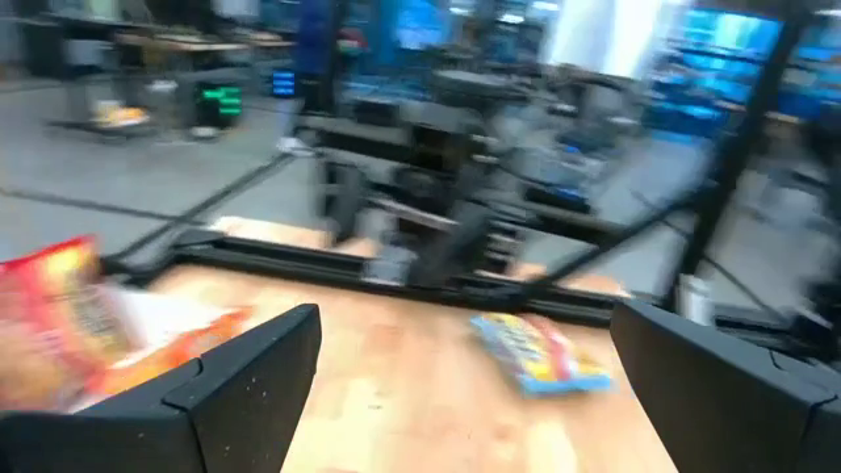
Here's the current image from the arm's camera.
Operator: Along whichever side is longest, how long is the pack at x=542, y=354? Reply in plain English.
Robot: About 14.7 centimeters, I think.
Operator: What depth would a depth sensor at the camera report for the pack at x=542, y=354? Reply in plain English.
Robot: Roughly 48.2 centimeters from the viewpoint.
